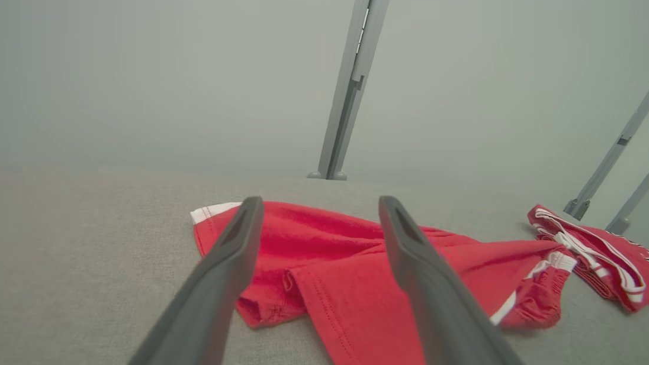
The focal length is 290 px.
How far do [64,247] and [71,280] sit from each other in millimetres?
45

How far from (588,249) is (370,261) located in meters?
0.346

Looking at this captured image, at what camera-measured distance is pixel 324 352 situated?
215mm

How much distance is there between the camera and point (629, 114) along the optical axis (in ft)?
2.931

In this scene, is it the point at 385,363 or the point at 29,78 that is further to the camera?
the point at 29,78

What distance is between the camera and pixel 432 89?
0.719 meters

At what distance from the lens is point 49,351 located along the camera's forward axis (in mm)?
178

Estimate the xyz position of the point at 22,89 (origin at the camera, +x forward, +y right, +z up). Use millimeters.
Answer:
(518, -576, 176)

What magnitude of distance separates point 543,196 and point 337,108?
830mm

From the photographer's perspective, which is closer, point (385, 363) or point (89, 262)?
point (385, 363)

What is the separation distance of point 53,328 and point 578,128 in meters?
1.217

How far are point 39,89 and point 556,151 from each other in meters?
1.342

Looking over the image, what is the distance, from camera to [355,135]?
74.6 centimetres

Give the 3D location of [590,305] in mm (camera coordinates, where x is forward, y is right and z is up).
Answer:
(321, 294, -137)

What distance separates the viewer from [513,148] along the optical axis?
34.28 inches

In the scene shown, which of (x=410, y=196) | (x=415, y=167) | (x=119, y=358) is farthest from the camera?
(x=415, y=167)

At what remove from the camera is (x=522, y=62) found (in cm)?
72.7

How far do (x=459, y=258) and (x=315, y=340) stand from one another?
0.139 meters

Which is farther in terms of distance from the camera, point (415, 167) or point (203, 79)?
point (415, 167)

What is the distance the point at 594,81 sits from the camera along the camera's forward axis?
80.0 cm

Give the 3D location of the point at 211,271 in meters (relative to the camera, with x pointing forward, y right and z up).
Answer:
(0.073, -0.028, -0.022)

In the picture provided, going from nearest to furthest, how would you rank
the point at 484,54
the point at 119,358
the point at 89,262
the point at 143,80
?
the point at 119,358 < the point at 89,262 < the point at 143,80 < the point at 484,54

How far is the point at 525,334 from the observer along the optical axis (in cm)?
26.7
